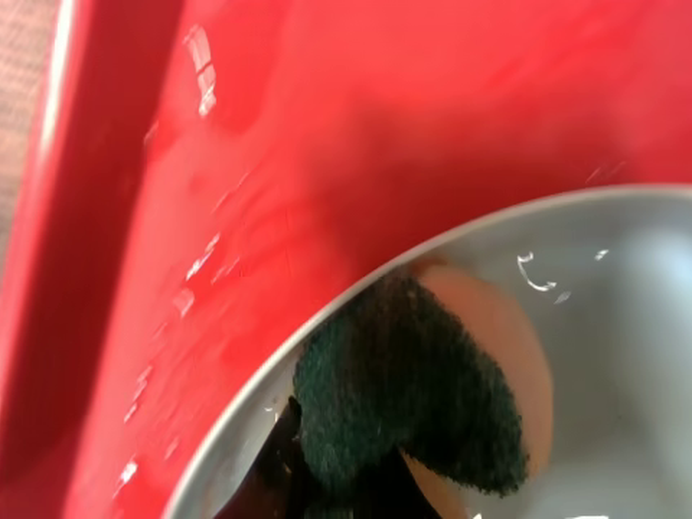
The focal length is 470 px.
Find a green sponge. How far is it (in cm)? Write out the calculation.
Pixel: (394, 352)
Opposite edges: (405, 268), (411, 455)
Size in pixels = sqrt((411 - 405)^2 + (455 - 268)^2) = 187 px
Real size: about 3.5 cm
Depth = focal length * real size / size in pixels = 470 * 3.5 / 187 = 8.8 cm
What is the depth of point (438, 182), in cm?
9.7
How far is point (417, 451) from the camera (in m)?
0.09
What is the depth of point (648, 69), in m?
0.10
